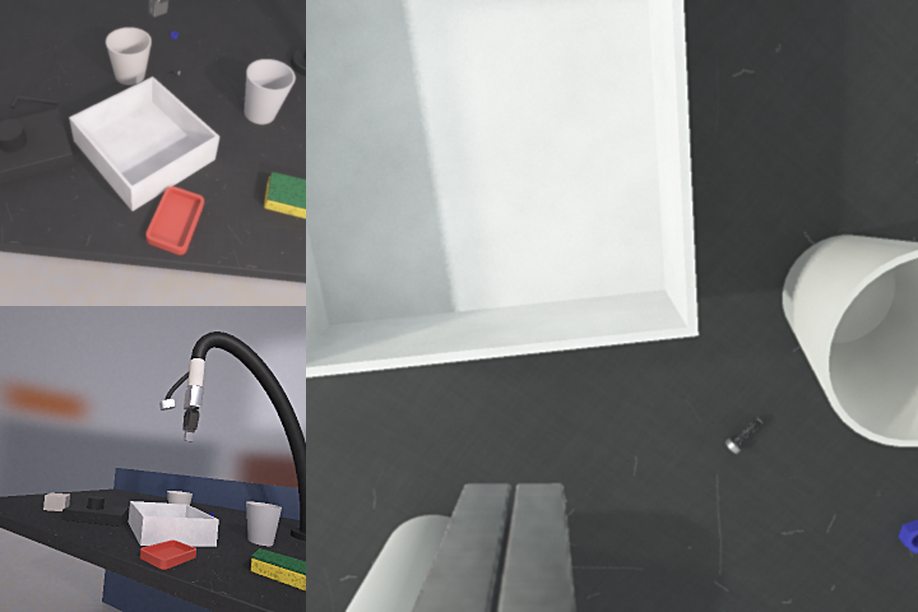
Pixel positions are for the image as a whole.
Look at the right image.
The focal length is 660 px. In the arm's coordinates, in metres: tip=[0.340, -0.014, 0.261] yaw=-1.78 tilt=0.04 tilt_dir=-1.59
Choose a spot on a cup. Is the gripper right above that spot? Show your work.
Cup: pixel (894, 334)
Spot straight below the gripper: (539, 228)
Offset right in the image ≈ 0.188 m
Offset up in the image ≈ -0.058 m
Image right, in the arm's axes = (cos(yaw), sin(yaw)) = (cos(-1.78), sin(-1.78)) = (-0.208, -0.978)
Image up, in the arm's axes = (-sin(yaw), cos(yaw)) = (0.978, -0.208)
Move = offset right × image right + offset up × image up = 0.188 × (-0.208, -0.978) + (-0.058) × (0.978, -0.208) = (-0.096, -0.172) m
Target = tip + move = (0.340, -0.014) + (-0.096, -0.172) = (0.244, -0.186) m
Length of the move = √((-0.096)² + (-0.172)²) = 0.197 m
Lined up (within 0.02 m)? 0.197 ≥ 0.02, so no
